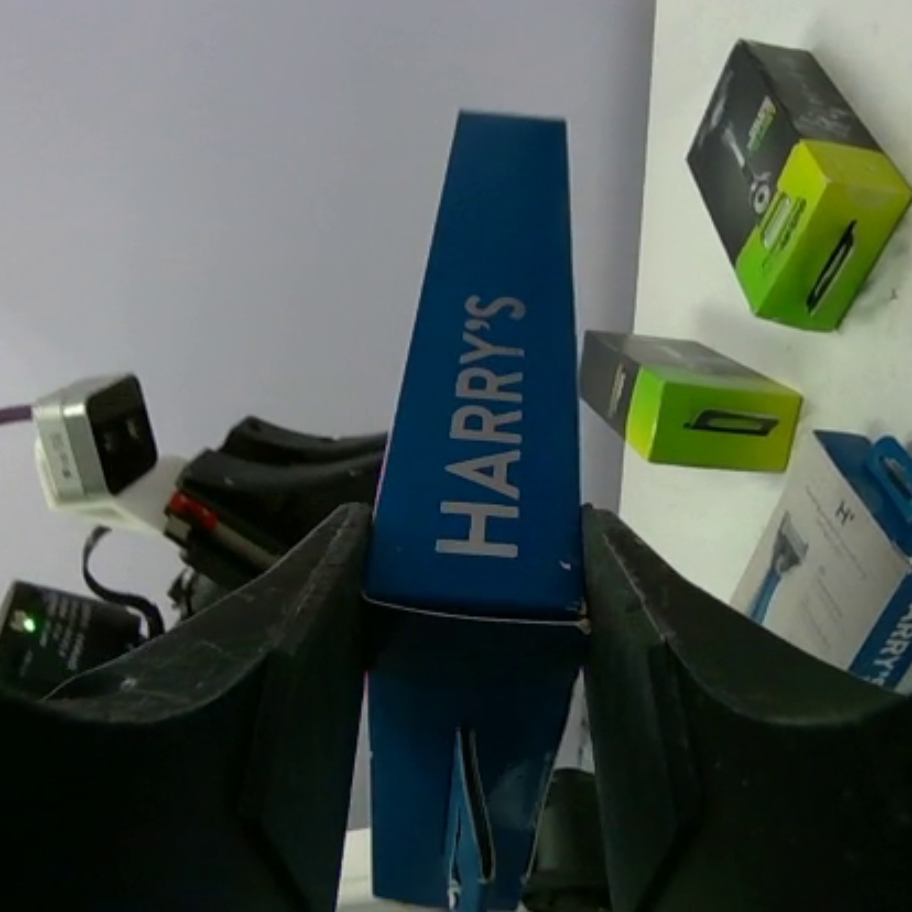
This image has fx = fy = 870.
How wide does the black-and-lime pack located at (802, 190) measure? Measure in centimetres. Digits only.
11
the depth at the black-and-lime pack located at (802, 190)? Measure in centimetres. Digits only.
49
